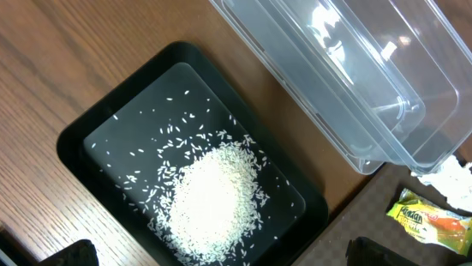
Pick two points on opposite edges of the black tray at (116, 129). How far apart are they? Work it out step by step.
True size ~ 20.0 cm
Opposite edges: (135, 238), (258, 121)
Size in the image = sqrt((258 - 135)**2 + (238 - 121)**2) = 170 px
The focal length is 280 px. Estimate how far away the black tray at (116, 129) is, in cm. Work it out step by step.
Depth = focal length * true size / size in the image = 280 * 20.0 / 170 = 32.9 cm
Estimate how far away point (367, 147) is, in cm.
32.4
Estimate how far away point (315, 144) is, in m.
0.366
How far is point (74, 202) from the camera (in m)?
0.319
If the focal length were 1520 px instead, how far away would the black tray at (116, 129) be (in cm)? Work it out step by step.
Depth = focal length * true size / size in the image = 1520 * 20.0 / 170 = 178.8 cm
